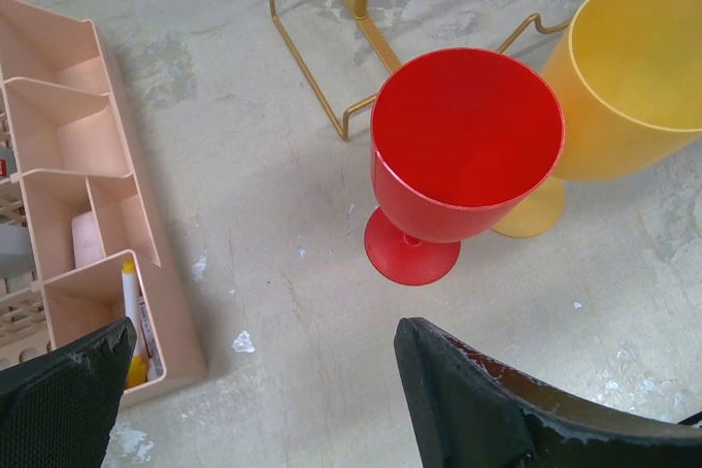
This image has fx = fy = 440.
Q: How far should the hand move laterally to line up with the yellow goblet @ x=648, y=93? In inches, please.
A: Right: 8.1 in.
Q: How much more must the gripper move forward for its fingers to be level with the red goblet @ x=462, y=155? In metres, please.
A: Roughly 0.137 m.
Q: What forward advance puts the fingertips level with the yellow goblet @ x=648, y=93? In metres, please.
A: Roughly 0.151 m.
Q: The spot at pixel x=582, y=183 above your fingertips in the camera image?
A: Yes.
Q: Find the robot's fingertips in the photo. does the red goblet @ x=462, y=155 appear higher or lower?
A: Higher.
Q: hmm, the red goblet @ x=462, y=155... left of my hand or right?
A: Right.
